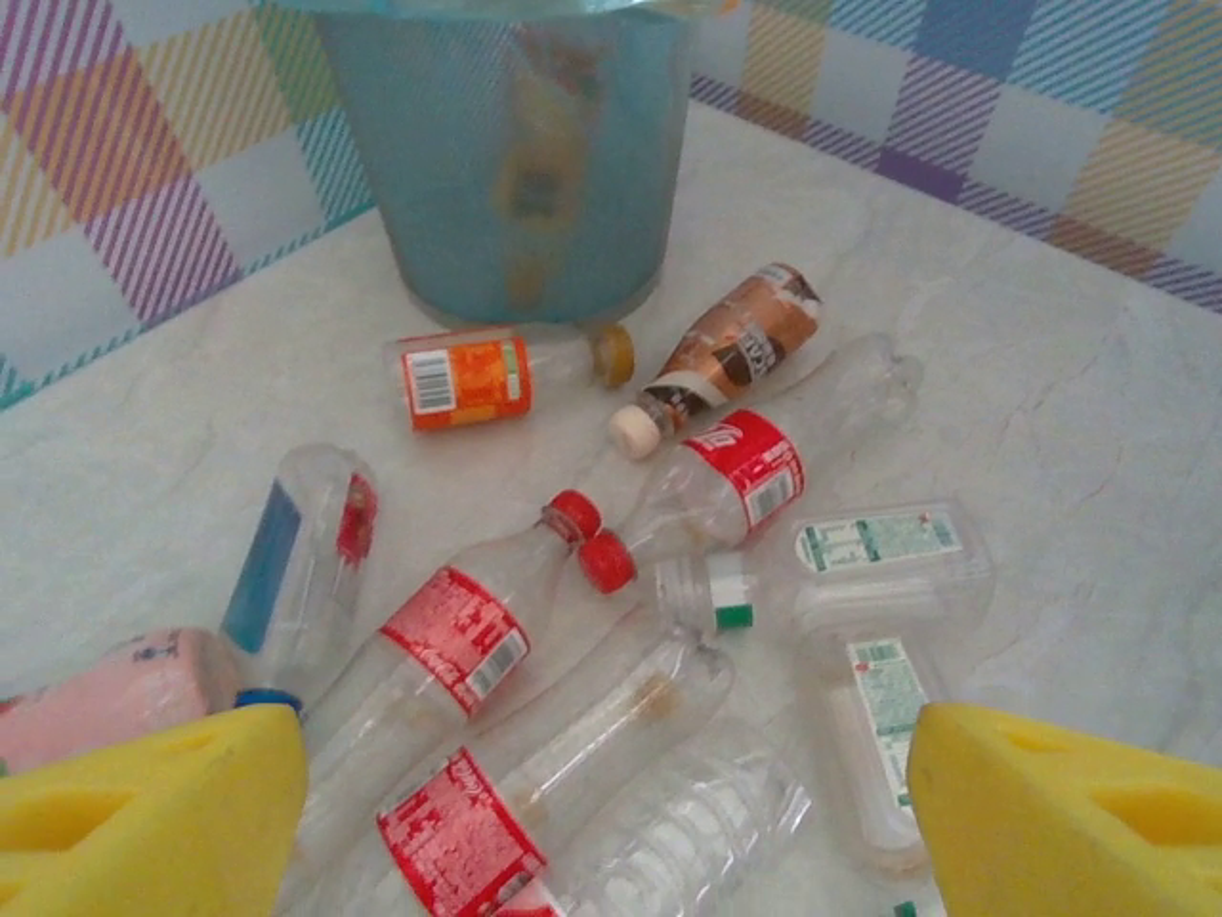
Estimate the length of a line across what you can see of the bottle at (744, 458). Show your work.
Actual size ≈ 5.8 cm
Endpoints: (718, 424), (782, 507)
Size in the image = √((782 − 718)² + (507 − 424)²) = 105 px
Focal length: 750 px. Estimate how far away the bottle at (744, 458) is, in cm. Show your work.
Depth = focal length × actual size ÷ size in the image = 750 × 5.8 ÷ 105 = 41.4 cm
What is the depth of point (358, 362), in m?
0.539
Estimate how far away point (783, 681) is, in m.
0.390
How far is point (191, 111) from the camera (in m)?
0.532
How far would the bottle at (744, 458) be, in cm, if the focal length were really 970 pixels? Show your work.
Depth = focal length × actual size ÷ size in the image = 970 × 5.8 ÷ 105 = 53.6 cm
